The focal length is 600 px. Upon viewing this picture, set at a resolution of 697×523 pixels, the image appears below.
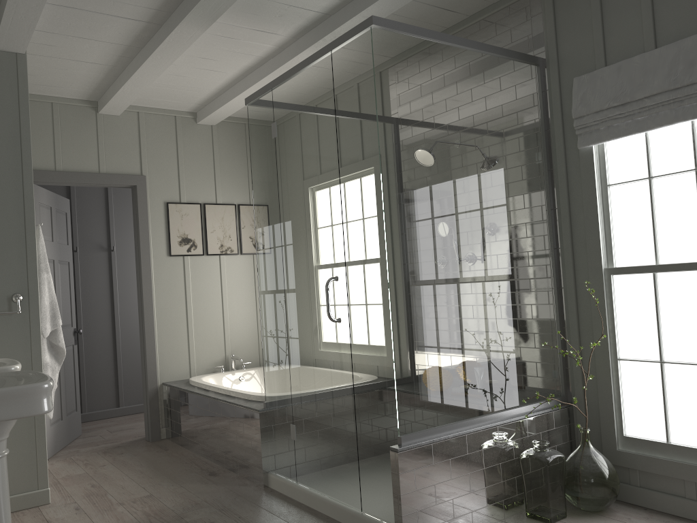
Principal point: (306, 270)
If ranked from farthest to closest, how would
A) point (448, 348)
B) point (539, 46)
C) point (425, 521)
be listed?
point (539, 46)
point (448, 348)
point (425, 521)

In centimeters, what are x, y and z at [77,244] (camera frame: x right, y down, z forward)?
(-226, -27, 595)

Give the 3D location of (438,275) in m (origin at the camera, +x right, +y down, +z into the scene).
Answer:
(0.62, 0.02, 2.82)

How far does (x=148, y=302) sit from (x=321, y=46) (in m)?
2.47

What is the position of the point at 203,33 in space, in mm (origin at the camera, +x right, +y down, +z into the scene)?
(-637, -1467, 3722)

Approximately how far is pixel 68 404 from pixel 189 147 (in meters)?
2.42

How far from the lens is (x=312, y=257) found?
124 inches

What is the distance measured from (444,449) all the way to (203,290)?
9.95 ft

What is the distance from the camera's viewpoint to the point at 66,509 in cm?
342

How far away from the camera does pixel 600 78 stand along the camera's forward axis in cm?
301

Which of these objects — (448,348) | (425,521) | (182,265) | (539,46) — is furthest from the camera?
(182,265)

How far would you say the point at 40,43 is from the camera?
373cm

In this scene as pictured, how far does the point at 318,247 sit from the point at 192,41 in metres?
1.54

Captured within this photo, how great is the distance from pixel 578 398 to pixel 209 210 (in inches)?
132

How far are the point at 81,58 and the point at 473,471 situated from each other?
347 centimetres

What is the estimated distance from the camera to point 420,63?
2838 millimetres

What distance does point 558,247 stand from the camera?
3.28m

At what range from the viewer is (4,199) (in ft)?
11.6

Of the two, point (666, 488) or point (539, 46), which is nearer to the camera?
point (666, 488)

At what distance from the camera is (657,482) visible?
114 inches

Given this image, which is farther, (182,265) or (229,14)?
(182,265)

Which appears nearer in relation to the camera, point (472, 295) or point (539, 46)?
point (472, 295)

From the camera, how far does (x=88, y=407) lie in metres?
5.93
